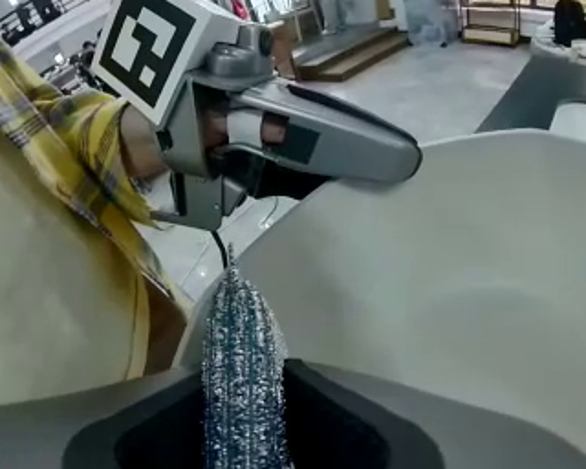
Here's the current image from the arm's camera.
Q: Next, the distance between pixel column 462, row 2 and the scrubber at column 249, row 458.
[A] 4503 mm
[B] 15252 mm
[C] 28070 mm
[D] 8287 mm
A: A
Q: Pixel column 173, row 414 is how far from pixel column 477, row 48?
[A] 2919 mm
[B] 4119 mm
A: B
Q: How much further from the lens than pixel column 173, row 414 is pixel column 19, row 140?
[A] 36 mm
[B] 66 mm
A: B
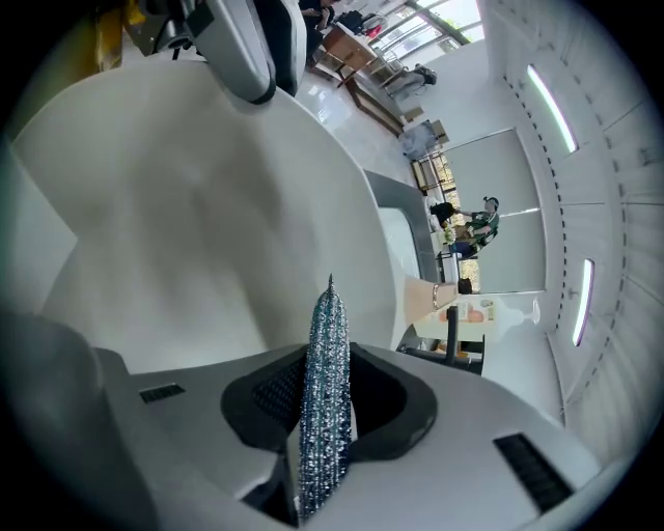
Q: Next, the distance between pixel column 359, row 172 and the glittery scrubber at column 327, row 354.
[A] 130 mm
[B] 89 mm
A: A
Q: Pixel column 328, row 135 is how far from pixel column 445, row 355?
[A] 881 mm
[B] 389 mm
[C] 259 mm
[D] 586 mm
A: B
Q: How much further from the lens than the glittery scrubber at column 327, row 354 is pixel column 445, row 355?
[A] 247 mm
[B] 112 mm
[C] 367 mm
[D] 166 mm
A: D
